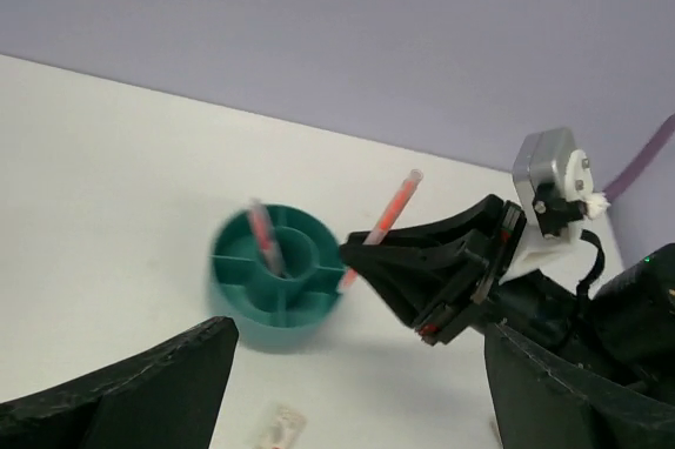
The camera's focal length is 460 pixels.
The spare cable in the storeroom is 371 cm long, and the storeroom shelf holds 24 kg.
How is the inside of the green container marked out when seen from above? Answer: It is split into several compartments by thin dividing walls around a round center.
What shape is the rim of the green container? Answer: Round
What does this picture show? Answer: A black robotic gripper holds a thin reddish stick near a green divided container on a white table, with another reddish stick in the container.
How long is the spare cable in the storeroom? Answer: The spare cable is 371 cm long.
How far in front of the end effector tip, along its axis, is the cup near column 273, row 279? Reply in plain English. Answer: The axial distance from the jaws to the cup near column 273, row 279 is 0.212 meters.
